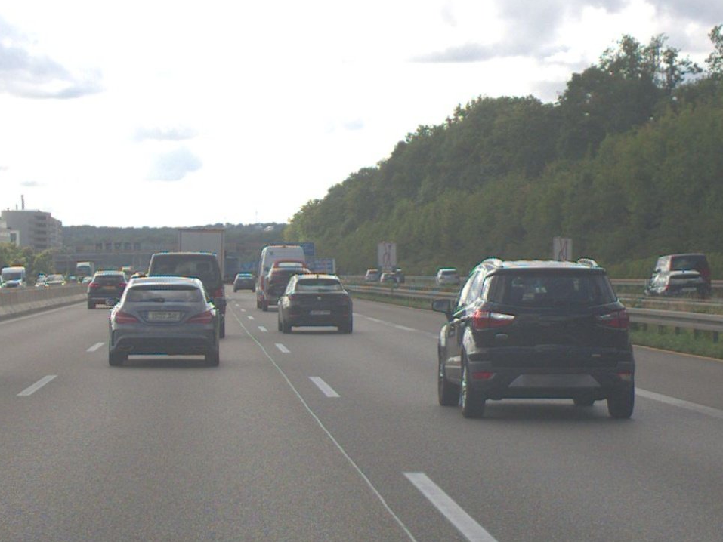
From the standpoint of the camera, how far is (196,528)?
15225 mm

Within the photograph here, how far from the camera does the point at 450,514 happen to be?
1595 cm

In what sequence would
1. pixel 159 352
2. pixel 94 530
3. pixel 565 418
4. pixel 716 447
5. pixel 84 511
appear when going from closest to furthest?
1. pixel 94 530
2. pixel 84 511
3. pixel 716 447
4. pixel 565 418
5. pixel 159 352

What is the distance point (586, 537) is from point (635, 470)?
4773 mm

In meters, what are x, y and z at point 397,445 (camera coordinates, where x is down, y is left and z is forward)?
(1.50, -0.30, 22.33)

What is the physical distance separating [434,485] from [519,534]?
10.2ft

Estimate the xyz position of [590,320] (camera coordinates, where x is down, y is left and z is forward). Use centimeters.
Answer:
(48, -221, 2511)

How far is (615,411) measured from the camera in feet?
90.7

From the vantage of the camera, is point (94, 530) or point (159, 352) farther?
point (159, 352)

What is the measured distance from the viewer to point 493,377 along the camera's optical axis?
26767mm

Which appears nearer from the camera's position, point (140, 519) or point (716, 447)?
point (140, 519)

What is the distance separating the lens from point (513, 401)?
2542cm

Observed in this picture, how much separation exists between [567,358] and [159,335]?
1496cm

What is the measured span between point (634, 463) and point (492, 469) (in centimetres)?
141

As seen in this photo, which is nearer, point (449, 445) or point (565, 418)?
point (449, 445)

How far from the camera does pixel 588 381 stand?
25119mm

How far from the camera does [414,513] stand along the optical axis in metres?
16.1

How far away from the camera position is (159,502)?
54.8 feet

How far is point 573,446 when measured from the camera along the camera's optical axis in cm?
2240

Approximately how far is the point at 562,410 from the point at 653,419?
6.51ft

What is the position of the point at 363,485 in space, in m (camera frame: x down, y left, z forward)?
(1.50, -0.01, 18.25)

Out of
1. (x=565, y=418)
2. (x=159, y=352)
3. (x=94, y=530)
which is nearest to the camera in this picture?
(x=94, y=530)

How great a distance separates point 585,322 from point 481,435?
2123mm
